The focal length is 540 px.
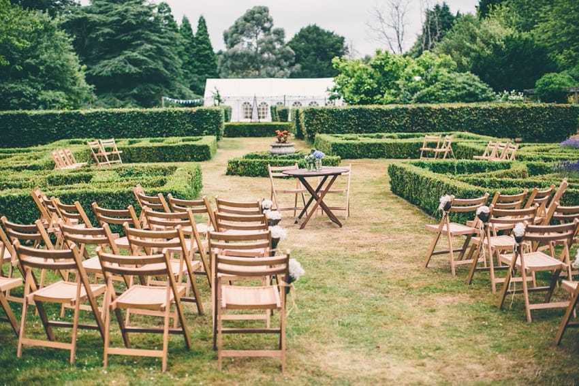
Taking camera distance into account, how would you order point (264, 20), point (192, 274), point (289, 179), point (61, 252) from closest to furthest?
point (61, 252) < point (192, 274) < point (289, 179) < point (264, 20)

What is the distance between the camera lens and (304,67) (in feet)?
207

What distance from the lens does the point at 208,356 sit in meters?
4.30

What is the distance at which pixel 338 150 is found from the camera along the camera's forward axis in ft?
61.3

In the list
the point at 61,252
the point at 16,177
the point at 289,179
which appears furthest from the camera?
the point at 289,179

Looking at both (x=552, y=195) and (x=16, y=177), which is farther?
(x=16, y=177)

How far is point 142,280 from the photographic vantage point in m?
5.26

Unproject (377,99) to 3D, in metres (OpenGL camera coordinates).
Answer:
(4.82, 5.14, -29.27)

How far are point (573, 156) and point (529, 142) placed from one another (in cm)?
955

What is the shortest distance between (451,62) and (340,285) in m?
28.7

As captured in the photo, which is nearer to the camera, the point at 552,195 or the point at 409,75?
the point at 552,195

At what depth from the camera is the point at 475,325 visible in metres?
4.90

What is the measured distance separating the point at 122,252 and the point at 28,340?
3.33m

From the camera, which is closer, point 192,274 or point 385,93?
point 192,274

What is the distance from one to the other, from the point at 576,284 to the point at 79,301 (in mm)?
4093

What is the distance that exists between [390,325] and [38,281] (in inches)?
161

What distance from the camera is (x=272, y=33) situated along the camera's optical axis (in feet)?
196

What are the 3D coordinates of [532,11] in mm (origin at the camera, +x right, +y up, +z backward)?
(21594, 16112, -47625)

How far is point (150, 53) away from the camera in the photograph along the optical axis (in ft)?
135

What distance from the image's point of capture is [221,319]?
413cm

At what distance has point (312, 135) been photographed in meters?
23.3

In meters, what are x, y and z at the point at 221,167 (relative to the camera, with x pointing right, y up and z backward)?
(-2.20, 0.81, -17.23)

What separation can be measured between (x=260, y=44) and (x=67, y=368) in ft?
190
